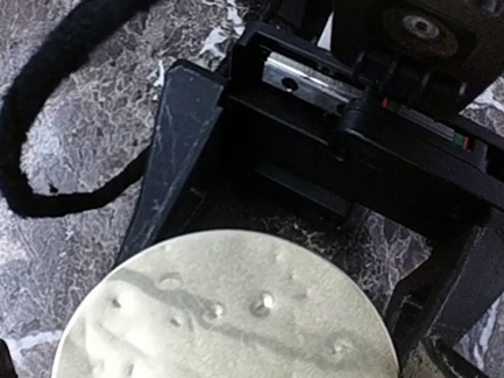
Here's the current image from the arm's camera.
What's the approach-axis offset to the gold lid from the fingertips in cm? Approx. 0.6 cm.
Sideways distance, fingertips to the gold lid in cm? 0.4 cm to the right.
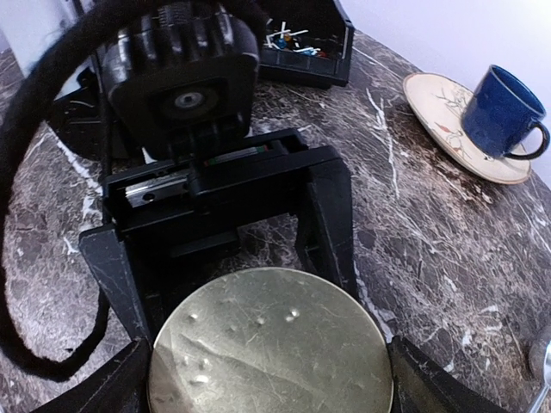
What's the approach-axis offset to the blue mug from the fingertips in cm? Approx. 19.8 cm.
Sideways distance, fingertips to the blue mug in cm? 25.3 cm to the right.
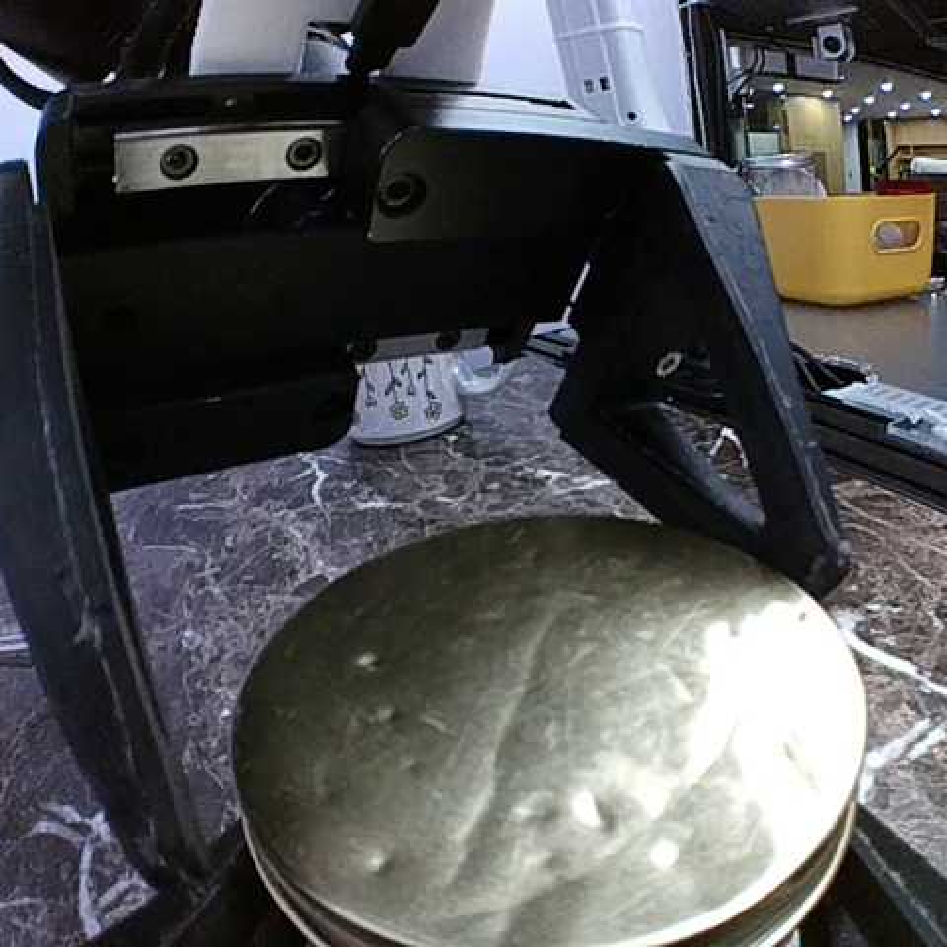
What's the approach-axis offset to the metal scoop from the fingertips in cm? Approx. 9.4 cm.
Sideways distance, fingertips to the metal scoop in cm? 20.5 cm to the left.
